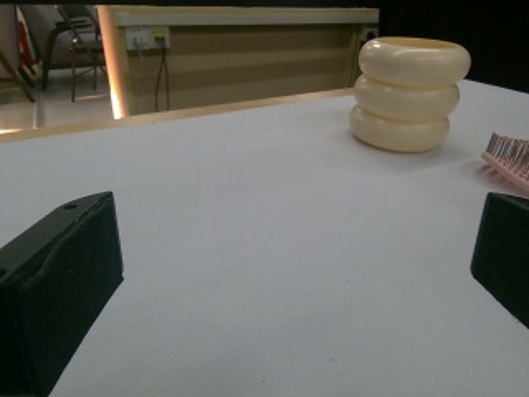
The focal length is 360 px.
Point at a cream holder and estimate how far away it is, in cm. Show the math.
Position in the image: (407, 93)
Edges: (356, 86), (459, 102)
Size in the image = sqrt((459 - 356)^2 + (102 - 86)^2) = 104 px
Actual size: about 10.0 cm
Distance from the camera = focal length * actual size / size in the image = 360 * 10.0 / 104 = 34.6 cm
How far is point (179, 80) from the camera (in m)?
1.555
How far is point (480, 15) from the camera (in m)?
1.182
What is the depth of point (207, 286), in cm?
19.6
